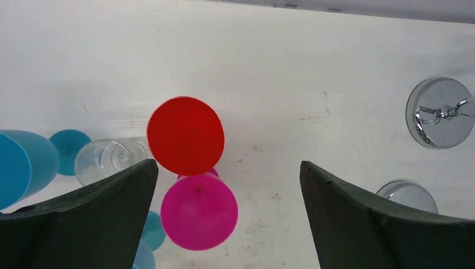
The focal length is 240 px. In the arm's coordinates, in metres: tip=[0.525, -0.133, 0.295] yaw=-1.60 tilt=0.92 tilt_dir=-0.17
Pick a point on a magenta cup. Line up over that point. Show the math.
Magenta cup: at (198, 212)
Where the gripper would land: (213, 155)
Offset right in the image ≈ -0.015 m
Offset up in the image ≈ -0.062 m
Image right, in the arm's axes = (cos(yaw), sin(yaw)) = (cos(-1.60), sin(-1.60)) = (-0.029, -1.000)
Image up, in the arm's axes = (-sin(yaw), cos(yaw)) = (1.000, -0.029)
Move = offset right × image right + offset up × image up = -0.015 × (-0.029, -1.000) + (-0.062) × (1.000, -0.029) = (-0.062, 0.017) m
New position = tip + move = (0.525, -0.133) + (-0.062, 0.017) = (0.463, -0.116) m
Distance to move = √((-0.062)² + 0.017²) = 0.064 m
Lined up to begin with (within 0.02 m)? 0.064 ≥ 0.02, so no
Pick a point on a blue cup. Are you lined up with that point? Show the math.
Blue cup: at (30, 155)
Where the gripper would land: (213, 155)
Offset right in the image ≈ -0.181 m
Offset up in the image ≈ 0.000 m
Image right, in the arm's axes = (cos(yaw), sin(yaw)) = (cos(-1.60), sin(-1.60)) = (-0.029, -1.000)
Image up, in the arm's axes = (-sin(yaw), cos(yaw)) = (1.000, -0.029)
Move = offset right × image right + offset up × image up = -0.181 × (-0.029, -1.000) + 0.000 × (1.000, -0.029) = (0.005, 0.181) m
New position = tip + move = (0.525, -0.133) + (0.005, 0.181) = (0.530, 0.048) m
Distance to move = √(0.005² + 0.181²) = 0.181 m
Lined up (within 0.02 m)? 0.181 ≥ 0.02, so no
